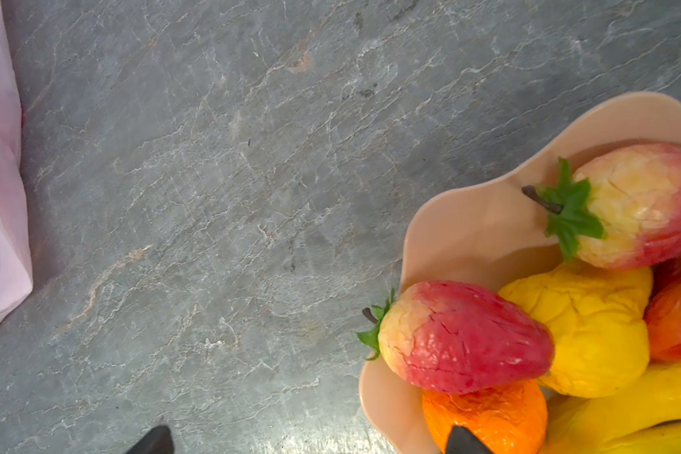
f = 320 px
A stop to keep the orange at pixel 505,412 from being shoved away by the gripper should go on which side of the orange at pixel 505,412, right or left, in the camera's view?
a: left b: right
b: right
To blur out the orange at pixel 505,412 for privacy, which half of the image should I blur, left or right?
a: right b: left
a: right
